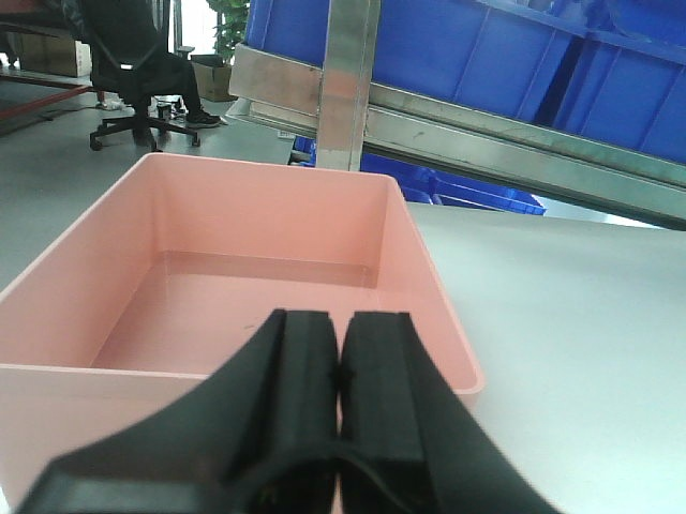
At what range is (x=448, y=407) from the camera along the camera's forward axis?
0.267ft

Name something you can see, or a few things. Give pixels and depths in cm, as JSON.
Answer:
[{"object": "pink box", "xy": [269, 229], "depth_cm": 52.6}]

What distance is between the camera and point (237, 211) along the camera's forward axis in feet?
1.688

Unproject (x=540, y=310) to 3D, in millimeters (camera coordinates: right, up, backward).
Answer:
(210, -75, -529)

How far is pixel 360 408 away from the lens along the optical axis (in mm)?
81

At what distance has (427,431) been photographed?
7.5 cm

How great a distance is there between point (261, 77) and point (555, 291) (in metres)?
0.444

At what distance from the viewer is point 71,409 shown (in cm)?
23.3

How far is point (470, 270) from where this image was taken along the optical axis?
603 millimetres

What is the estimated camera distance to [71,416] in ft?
0.773

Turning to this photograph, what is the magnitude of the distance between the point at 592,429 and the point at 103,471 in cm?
40.4

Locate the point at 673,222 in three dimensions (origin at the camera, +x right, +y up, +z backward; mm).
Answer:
(534, 19, -830)

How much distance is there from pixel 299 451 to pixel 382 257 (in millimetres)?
451

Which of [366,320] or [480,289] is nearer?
[366,320]

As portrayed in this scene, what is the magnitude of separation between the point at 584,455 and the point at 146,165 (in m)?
0.411

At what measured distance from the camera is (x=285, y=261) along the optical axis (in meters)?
0.537

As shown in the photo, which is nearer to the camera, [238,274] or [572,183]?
[238,274]

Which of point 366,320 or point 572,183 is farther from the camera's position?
point 572,183
